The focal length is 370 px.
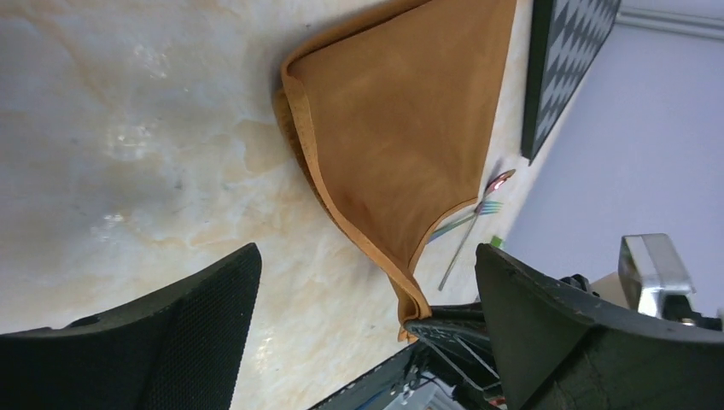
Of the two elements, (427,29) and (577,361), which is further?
(427,29)

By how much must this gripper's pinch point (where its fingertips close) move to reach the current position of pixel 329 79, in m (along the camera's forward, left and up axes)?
(0.031, 0.019, 0.080)

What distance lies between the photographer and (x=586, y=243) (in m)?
0.810

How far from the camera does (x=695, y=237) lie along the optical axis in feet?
2.347

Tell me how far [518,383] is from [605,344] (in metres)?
0.047

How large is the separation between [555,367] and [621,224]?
853 millimetres

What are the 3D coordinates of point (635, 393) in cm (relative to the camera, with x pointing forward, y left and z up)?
(6.1, -4.4, -3.1)

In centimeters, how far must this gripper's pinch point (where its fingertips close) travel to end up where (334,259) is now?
13.0

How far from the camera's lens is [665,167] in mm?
746

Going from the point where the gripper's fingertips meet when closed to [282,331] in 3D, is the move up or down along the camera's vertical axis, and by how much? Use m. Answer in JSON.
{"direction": "down", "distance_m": 0.071}

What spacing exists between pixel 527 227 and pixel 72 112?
90.0 centimetres

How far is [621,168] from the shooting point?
78.3 cm

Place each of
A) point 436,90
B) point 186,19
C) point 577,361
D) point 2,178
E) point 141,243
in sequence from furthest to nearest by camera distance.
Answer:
point 436,90, point 141,243, point 186,19, point 2,178, point 577,361

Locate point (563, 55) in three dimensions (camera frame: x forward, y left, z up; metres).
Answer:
(0.464, -0.248, 0.190)

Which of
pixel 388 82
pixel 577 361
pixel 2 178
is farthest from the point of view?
pixel 388 82

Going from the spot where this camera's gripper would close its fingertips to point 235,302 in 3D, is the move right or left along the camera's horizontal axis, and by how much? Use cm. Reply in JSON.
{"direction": "left", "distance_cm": 4.3}

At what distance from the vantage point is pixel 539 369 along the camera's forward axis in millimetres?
93

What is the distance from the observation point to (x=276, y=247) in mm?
215

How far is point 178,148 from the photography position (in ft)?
0.467

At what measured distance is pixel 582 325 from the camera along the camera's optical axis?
7.4cm

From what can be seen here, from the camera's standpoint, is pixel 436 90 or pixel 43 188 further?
pixel 436 90

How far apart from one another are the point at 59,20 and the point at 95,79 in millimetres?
17

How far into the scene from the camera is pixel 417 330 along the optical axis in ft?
0.914

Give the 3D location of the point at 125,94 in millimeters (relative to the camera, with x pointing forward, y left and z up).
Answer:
(120, 80, 36)

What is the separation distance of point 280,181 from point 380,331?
293 millimetres

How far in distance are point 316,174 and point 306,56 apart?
0.057 metres

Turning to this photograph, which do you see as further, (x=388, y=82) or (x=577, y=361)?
(x=388, y=82)
